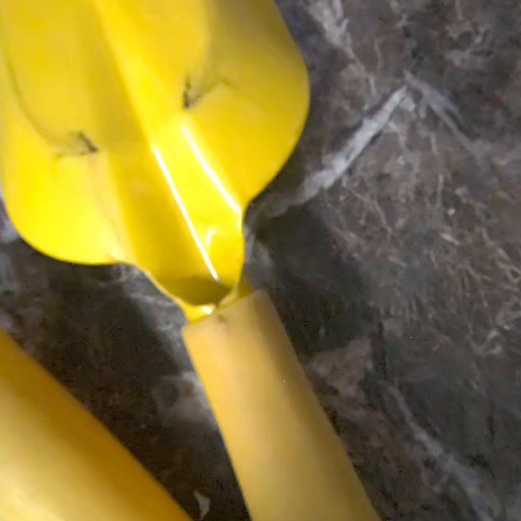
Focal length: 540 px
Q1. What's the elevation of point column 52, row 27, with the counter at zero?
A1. 2 cm.

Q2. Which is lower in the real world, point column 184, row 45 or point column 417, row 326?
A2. Point column 417, row 326.

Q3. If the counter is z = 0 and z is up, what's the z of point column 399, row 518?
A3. 0 cm.

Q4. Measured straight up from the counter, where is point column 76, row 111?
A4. 3 cm.

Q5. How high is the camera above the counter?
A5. 13 cm.

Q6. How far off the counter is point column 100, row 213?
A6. 3 cm.

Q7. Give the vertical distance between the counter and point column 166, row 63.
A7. 3 cm.

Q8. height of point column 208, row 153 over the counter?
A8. 3 cm.

